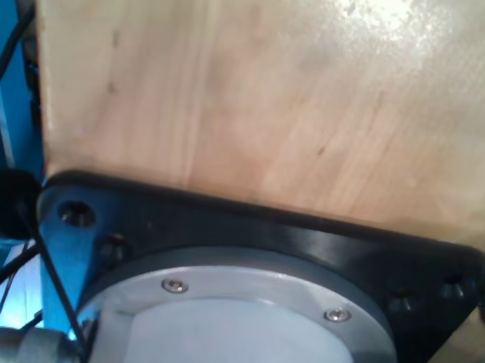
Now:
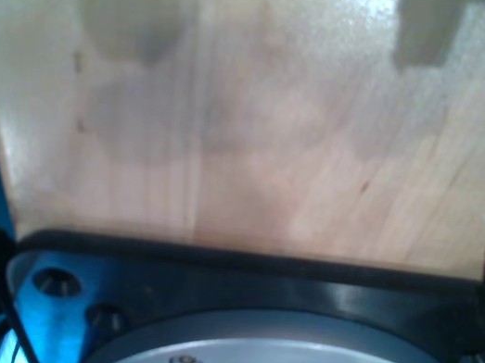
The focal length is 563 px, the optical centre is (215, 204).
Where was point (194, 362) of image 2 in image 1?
[181, 286]
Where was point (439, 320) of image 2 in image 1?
[373, 264]
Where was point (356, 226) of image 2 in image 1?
[314, 183]
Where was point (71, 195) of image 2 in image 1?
[96, 143]
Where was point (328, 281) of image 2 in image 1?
[291, 225]
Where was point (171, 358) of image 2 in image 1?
[163, 281]
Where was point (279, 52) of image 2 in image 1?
[263, 42]
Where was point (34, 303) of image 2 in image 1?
[56, 230]
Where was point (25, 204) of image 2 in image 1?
[58, 147]
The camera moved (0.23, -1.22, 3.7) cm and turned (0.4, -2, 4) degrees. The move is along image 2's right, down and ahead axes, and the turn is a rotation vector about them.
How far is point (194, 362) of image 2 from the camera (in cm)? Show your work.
Match in image 1: (181, 286)
Lens distortion: small
Corrected for the turn = (181, 286) rotated by (-0.4, 2, -4) degrees = (207, 291)
Shift in y = 291 - 362 = -71 px
Pixels from centre = 291 - 204 = 87 px
Depth = (focal length * move down - pixels from centre * move ahead) / shift = (563 * (-1.22) - 87 * 3.7) / (-71) = (-686.86 - 321.9) / (-71) = -1008.76 / (-71) = 14.2 cm
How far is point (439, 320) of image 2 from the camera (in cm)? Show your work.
Match in image 1: (373, 264)
Lens distortion: small
Corrected for the turn = (373, 264) rotated by (-0.4, 2, -4) degrees = (399, 257)
Shift in y = 257 - 320 = -63 px
Pixels from centre = 257 - 204 = 53 px
Depth = (focal length * move down - pixels from centre * move ahead) / shift = (563 * (-1.22) - 53 * 3.7) / (-63) = (-686.86 - 196.1) / (-63) = -882.96 / (-63) = 14.0 cm
